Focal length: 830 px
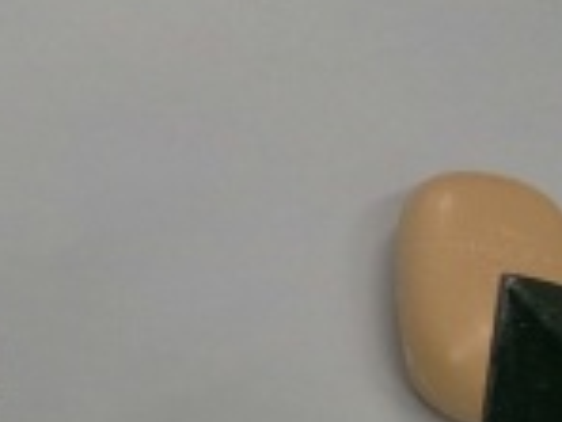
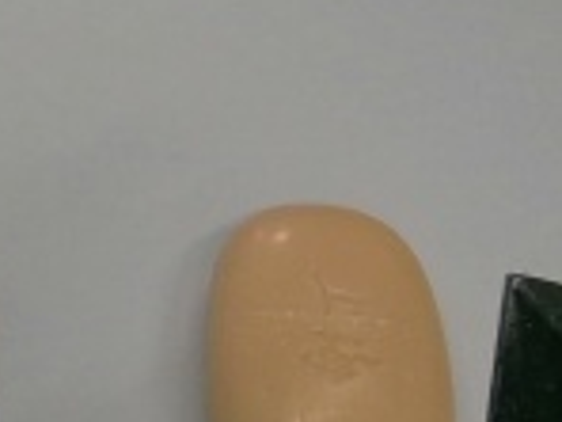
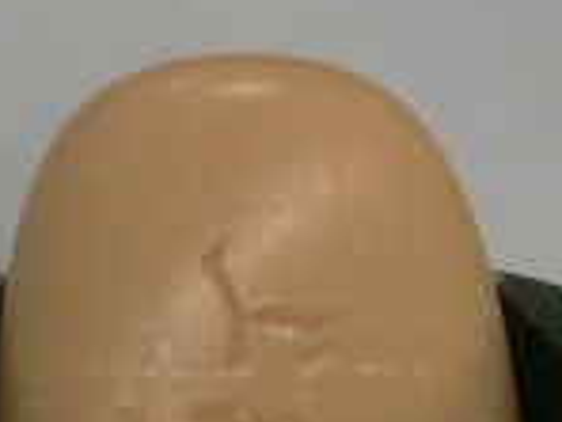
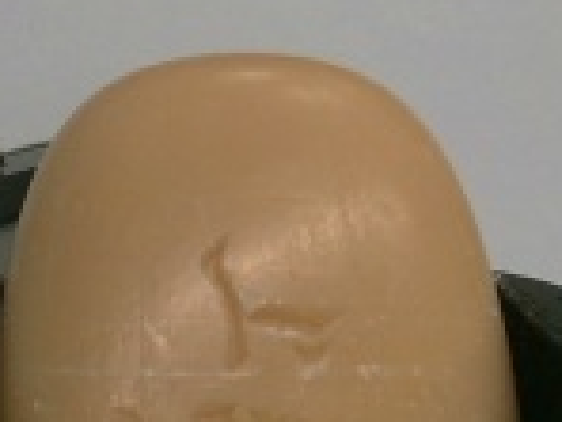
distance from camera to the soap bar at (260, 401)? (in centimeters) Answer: 7.7 cm
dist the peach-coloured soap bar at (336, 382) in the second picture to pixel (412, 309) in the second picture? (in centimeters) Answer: 3.0 cm
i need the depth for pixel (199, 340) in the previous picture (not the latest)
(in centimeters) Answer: 7.8 cm
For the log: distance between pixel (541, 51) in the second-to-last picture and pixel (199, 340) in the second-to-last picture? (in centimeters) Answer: 25.1 cm
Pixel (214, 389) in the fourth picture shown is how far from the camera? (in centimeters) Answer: 7.7 cm
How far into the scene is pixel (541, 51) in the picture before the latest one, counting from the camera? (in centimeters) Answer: 30.1 cm
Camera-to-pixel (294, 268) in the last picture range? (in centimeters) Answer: 8.3 cm
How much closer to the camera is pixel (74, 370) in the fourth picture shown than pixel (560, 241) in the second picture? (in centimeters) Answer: 18.2 cm
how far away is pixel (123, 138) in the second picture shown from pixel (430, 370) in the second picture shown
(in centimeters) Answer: 12.1 cm
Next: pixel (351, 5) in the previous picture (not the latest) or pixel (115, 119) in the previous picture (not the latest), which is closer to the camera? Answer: Pixel (115, 119) in the previous picture (not the latest)
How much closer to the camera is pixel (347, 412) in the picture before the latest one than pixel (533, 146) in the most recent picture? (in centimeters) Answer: 18.0 cm
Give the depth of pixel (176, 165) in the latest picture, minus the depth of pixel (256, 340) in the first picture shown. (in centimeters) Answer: -15.6 cm
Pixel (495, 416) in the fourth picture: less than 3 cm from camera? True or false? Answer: False
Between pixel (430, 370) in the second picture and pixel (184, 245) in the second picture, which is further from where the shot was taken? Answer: Pixel (184, 245) in the second picture
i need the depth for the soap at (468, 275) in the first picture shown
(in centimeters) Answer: 24.4 cm
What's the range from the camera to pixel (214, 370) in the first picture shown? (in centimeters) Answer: 23.2 cm
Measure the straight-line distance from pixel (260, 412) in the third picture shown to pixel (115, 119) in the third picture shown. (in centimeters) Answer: 3.7 cm
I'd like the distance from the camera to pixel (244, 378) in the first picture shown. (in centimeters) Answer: 23.3 cm
